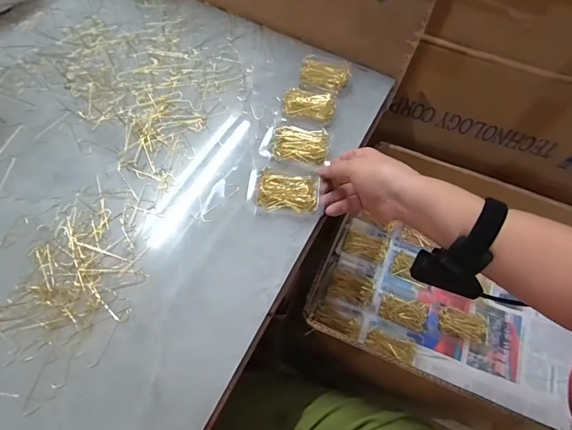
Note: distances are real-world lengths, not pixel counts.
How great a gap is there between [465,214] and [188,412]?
1.059 ft

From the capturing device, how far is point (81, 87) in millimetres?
531

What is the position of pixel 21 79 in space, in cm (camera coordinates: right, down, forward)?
(-38.4, -19.7, 53.4)

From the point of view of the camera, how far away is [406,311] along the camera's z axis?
597 millimetres

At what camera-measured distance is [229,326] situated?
0.386 metres

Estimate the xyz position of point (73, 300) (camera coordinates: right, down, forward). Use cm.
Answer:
(-22.2, 9.0, 38.4)

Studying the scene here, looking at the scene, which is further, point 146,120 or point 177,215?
point 146,120

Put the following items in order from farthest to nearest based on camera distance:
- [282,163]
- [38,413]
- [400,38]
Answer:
[400,38]
[282,163]
[38,413]

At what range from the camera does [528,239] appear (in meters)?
0.340

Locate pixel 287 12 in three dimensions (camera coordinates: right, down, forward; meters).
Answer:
(0.002, -0.316, 0.584)

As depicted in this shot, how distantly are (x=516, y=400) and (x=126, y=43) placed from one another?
79.2cm

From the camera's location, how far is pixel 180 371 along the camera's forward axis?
14.20 inches

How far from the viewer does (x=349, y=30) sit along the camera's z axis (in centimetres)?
56.6

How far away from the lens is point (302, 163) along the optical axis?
468 mm

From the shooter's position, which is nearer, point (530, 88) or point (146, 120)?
point (146, 120)

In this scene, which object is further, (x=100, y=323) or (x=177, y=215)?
(x=177, y=215)

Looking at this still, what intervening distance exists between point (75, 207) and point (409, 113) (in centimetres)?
56.2

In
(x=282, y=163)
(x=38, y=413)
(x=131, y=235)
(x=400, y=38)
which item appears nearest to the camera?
(x=38, y=413)

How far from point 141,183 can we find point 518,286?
42.8cm

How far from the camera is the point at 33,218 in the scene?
16.89 inches

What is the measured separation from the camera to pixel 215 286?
1.336 ft

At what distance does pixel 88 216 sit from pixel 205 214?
0.449ft

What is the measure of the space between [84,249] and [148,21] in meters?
0.412
